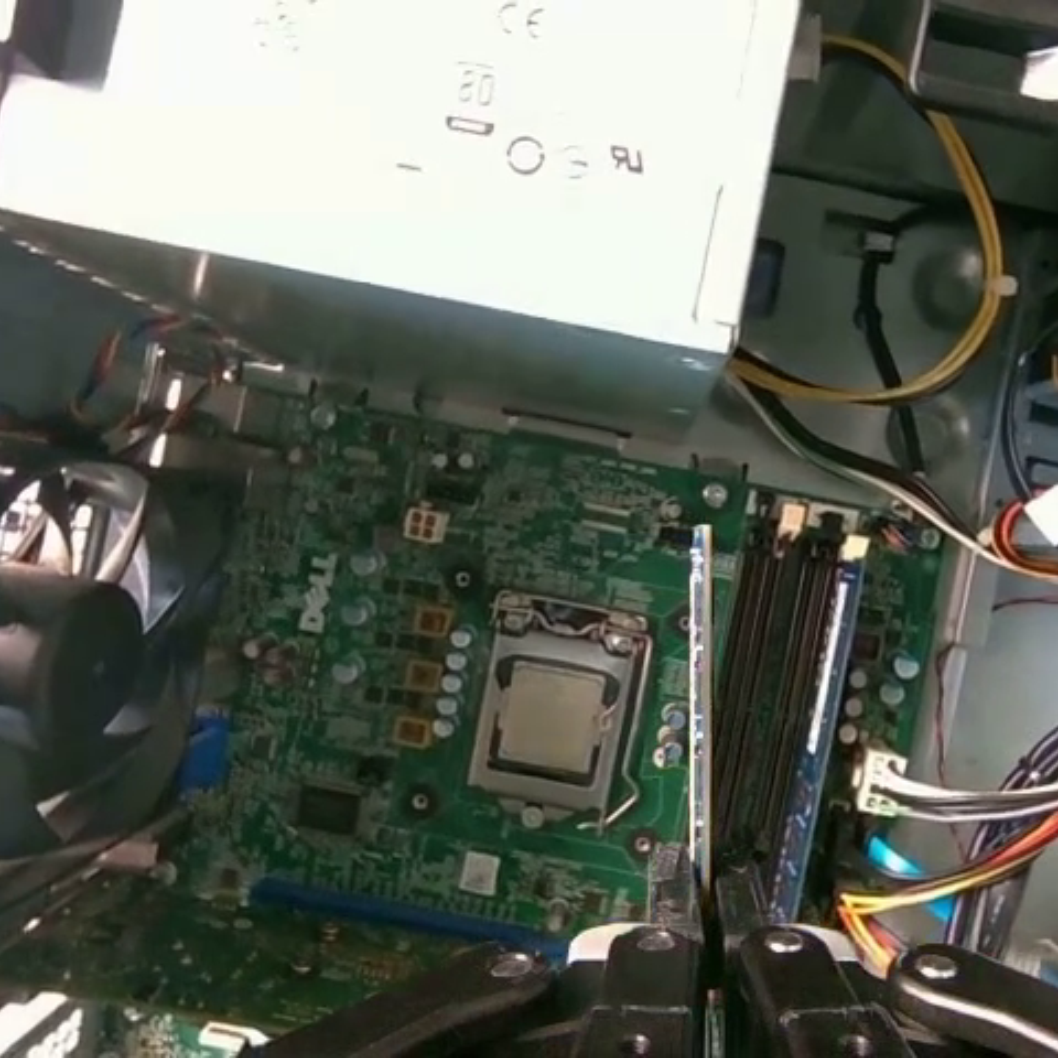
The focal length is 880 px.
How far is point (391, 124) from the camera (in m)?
0.148
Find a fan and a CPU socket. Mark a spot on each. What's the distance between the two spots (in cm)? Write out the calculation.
Fan: pixel (82, 594), depth ≈ 18.5 cm
CPU socket: pixel (567, 677), depth ≈ 28.5 cm
Offset in the image plane ≈ 10.0 cm
Depth offset = 28.5 - 18.5 = 10.0 cm
Distance = √(offset in the image plane² + depth offset²) = √(10.0² + 10.0²) = 14.1 cm
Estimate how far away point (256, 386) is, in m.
0.279
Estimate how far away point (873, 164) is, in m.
0.284
